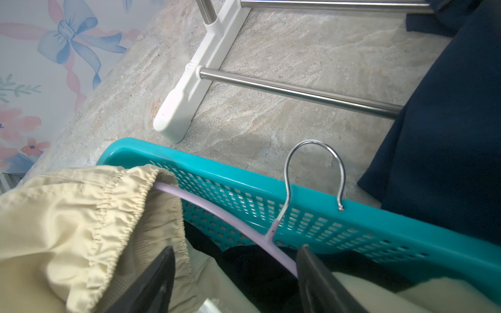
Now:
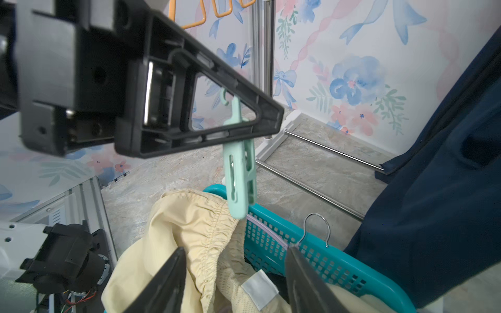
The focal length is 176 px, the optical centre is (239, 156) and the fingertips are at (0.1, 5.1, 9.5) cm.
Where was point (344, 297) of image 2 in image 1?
[379, 307]
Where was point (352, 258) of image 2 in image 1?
[396, 218]
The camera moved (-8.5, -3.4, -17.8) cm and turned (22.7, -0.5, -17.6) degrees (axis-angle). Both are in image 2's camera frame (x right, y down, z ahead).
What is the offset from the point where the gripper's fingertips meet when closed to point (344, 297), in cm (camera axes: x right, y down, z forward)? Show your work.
Match in image 1: (379, 307)
Lens distortion: small
With the camera's turn undone = (379, 307) rotated by (-22.7, 0.5, 17.6) degrees = (386, 598)
Parallax in y = 598 − 297 = 301 px
Pixels from centre = 598 − 156 = 442 px
Depth = (focal length × move down − pixels from centre × move ahead) / parallax = (176 × (-3.4) − 442 × (-17.8)) / 301 = (-598.4 − (-7867.6)) / 301 = 7269.2 / 301 = 24.2 cm
Right of the camera ≈ 14.5 cm
Down from the camera ≈ 18.2 cm
From the fingertips = (right, down, depth) − fingertips = (14.5, 18.2, 24.2) − (0.1, 5.1, 9.5) = (14.4, 13.1, 14.7) cm
Would the fingertips close on that exact spot? no
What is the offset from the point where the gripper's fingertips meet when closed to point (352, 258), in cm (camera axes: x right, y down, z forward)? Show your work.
Match in image 1: (396, 218)
Lens distortion: small
With the camera's turn undone = (396, 218) rotated by (-22.7, 0.5, 17.6) degrees = (407, 386)
Parallax in y = 386 − 258 = 128 px
Pixels from centre = 386 − 156 = 230 px
Depth = (focal length × move down − pixels from centre × move ahead) / parallax = (176 × (-3.4) − 230 × (-17.8)) / 128 = (-598.4 − (-4094)) / 128 = 3495.6 / 128 = 27.3 cm
Right of the camera ≈ 17.6 cm
Down from the camera ≈ 14.8 cm
From the fingertips = (right, down, depth) − fingertips = (17.6, 14.8, 27.3) − (0.1, 5.1, 9.5) = (17.5, 9.7, 17.8) cm
Would the fingertips close on that exact spot? no
